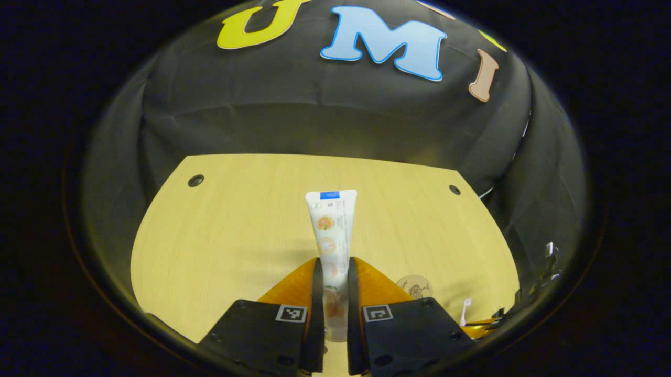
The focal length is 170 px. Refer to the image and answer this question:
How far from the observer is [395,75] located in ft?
1.393

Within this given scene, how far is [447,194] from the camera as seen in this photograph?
0.556 metres

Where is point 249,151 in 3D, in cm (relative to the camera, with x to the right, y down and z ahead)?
(-36.7, -18.9, 62.5)

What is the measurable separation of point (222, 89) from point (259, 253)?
2.163 ft

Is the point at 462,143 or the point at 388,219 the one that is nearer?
the point at 388,219

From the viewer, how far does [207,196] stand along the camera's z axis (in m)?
0.395

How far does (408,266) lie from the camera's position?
322 millimetres

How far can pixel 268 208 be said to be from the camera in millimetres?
408

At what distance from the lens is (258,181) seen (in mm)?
477

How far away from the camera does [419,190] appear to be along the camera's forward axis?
1.801ft

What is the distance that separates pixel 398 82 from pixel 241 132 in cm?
64.1

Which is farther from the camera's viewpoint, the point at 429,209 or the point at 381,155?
the point at 381,155

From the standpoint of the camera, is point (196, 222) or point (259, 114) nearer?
point (196, 222)

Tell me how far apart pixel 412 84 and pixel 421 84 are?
40 mm

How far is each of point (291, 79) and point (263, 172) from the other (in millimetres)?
386

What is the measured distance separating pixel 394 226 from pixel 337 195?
0.358m

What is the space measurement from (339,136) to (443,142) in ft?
1.569

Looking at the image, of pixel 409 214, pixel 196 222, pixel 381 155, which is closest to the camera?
pixel 196 222

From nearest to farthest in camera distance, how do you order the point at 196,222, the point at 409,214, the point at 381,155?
the point at 196,222
the point at 409,214
the point at 381,155

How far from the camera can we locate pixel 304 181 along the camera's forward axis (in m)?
0.507

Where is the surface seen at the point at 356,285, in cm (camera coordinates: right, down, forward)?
(1.5, 7.6, 9.8)

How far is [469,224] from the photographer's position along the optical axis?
437mm

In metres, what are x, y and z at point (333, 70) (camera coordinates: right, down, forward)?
(-0.006, -0.465, 0.429)
